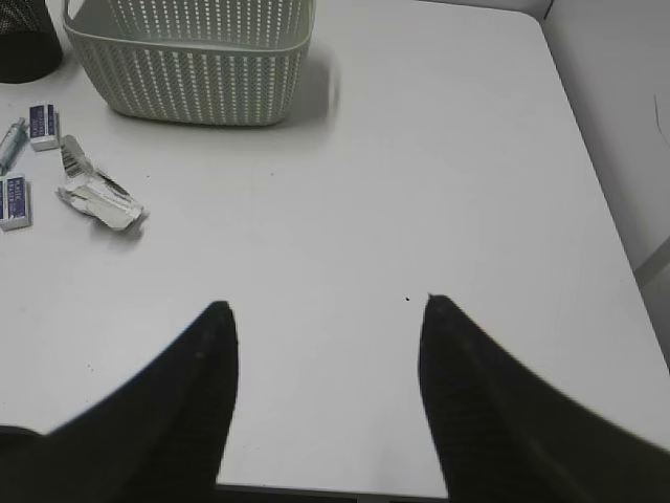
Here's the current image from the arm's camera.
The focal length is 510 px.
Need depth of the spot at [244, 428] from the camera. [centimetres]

32.5 centimetres

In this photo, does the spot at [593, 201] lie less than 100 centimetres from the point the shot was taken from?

yes

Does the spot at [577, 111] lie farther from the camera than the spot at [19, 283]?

yes

